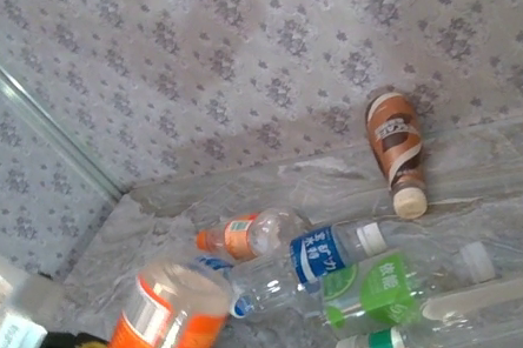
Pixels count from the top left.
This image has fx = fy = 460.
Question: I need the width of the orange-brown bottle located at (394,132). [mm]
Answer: I'd estimate 47 mm.

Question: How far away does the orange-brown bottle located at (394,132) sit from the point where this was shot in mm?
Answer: 508 mm.

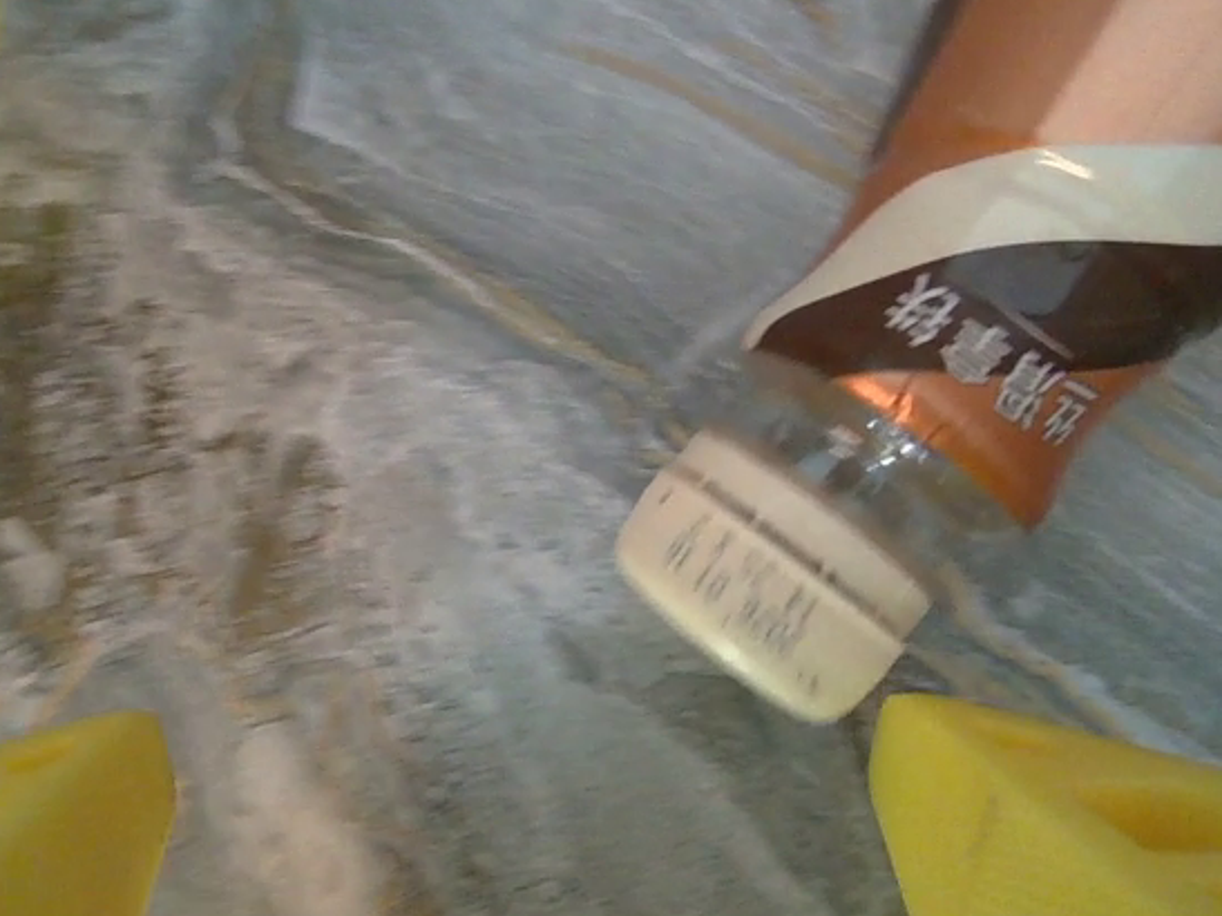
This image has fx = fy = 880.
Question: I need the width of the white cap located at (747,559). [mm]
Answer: I'd estimate 20 mm.

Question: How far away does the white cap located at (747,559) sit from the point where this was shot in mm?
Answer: 92 mm.

